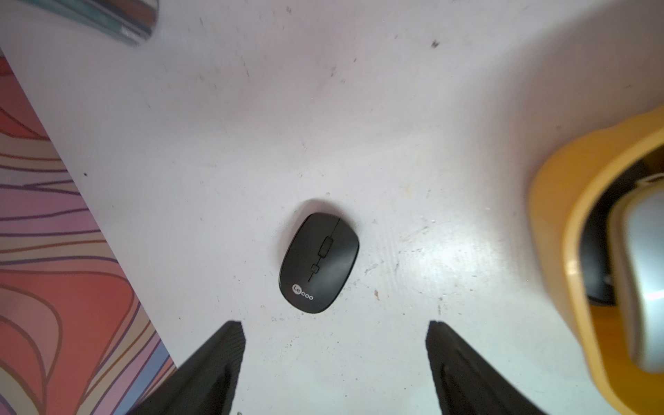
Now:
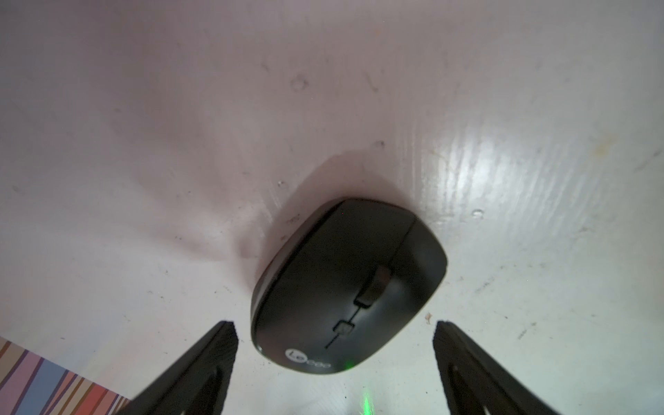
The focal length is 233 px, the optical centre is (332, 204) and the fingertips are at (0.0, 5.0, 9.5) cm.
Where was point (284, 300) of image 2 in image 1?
[292, 256]
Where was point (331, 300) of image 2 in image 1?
[309, 254]
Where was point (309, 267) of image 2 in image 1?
[302, 240]
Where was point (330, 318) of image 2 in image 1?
[309, 263]
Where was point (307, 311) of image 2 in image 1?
[300, 260]
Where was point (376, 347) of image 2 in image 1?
[334, 293]
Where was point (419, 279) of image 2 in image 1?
[345, 246]
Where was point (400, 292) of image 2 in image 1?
[338, 253]
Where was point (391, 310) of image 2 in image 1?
[335, 261]
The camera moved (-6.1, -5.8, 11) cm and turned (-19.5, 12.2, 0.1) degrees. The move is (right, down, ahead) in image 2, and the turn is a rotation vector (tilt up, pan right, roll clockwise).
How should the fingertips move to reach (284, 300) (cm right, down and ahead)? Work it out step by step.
In image 1: (292, 256)
Lens distortion: small
With the camera's turn undone = (292, 256) rotated by (19.5, -12.2, -0.1) degrees = (239, 176)
Parallax in y = 176 - 300 = -124 px
Pixels from centre = 176 - 204 = -28 px
Depth = (focal length * move down - pixels from centre * move ahead) / parallax = (233 * (-5.8) - (-28) * 11) / (-124) = (-1351.4 - (-308)) / (-124) = -1043.4 / (-124) = 8.4 cm
Right of the camera ~ -1.7 cm
Down from the camera ~ 3.2 cm
From the fingertips = (right, down, depth) - fingertips = (-1.7, 3.2, 8.4) - (0.0, 5.0, 9.5) = (-1.7, -1.8, -1.1) cm
Between the fingers? no
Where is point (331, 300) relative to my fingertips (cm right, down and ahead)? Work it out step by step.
In image 1: (309, 254)
Lens distortion: small
With the camera's turn undone = (309, 254) rotated by (19.5, -12.2, -0.1) degrees = (257, 174)
Parallax in y = 174 - 300 = -126 px
Pixels from centre = 174 - 204 = -30 px
Depth = (focal length * move down - pixels from centre * move ahead) / parallax = (233 * (-5.8) - (-30) * 11) / (-126) = (-1351.4 - (-330)) / (-126) = -1021.4 / (-126) = 8.1 cm
Right of the camera ~ -0.1 cm
Down from the camera ~ 3.1 cm
From the fingertips = (right, down, depth) - fingertips = (-0.1, 3.1, 8.1) - (0.0, 5.0, 9.5) = (-0.1, -1.9, -1.4) cm
Between the fingers? no
